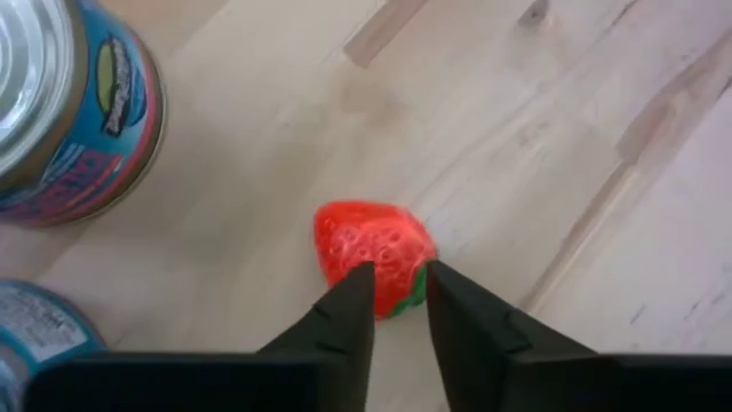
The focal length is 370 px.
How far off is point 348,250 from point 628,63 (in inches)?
5.64

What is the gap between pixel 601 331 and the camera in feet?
0.489

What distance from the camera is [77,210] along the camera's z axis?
0.123 m

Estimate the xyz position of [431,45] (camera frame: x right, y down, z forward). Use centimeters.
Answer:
(2.5, -6.6, 14.8)

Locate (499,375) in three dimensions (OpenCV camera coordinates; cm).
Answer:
(2.2, 2.8, 6.1)

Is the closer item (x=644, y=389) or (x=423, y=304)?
(x=644, y=389)

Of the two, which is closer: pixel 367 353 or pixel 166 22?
pixel 367 353

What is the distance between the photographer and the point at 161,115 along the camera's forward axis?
135 mm

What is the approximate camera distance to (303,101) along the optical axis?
5.58 inches

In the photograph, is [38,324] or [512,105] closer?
[38,324]

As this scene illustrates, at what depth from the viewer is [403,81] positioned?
0.146 metres

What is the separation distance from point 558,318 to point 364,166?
3.88 inches

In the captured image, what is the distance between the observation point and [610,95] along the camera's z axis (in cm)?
15.4

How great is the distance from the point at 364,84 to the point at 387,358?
0.348 feet

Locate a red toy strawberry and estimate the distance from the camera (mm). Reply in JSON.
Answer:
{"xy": [366, 245], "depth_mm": 120}

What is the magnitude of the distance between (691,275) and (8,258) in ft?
0.864

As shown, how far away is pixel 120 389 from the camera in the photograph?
0.115ft

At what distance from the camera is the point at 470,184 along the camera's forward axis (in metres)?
0.147
